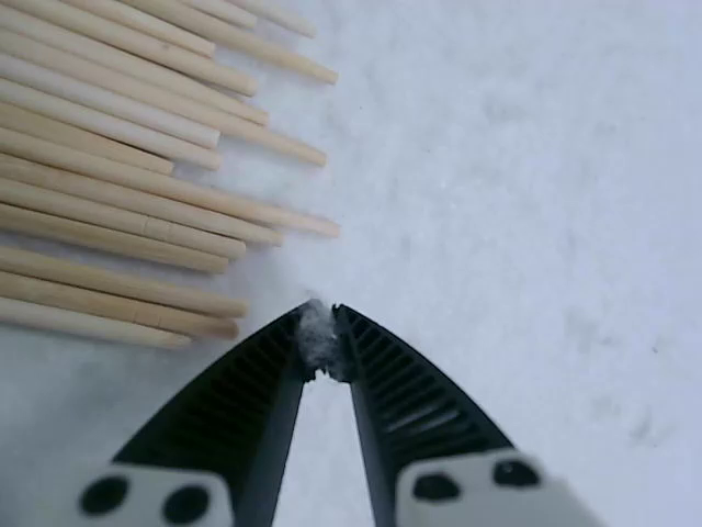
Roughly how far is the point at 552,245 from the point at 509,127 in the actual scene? 1.8 in
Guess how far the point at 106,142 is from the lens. 5.0 in
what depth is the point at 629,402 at 7.3 in
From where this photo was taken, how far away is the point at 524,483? 3.0 in
